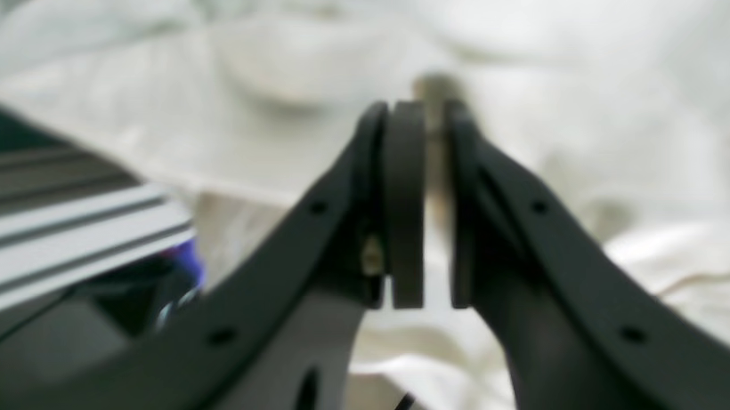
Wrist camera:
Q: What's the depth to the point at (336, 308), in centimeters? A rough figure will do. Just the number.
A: 9
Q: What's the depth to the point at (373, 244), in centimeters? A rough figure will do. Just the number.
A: 10
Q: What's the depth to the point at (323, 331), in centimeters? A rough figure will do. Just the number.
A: 8
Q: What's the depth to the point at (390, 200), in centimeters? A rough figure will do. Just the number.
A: 10
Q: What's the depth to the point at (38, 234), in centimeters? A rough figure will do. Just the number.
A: 28
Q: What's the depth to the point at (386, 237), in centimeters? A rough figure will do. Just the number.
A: 10
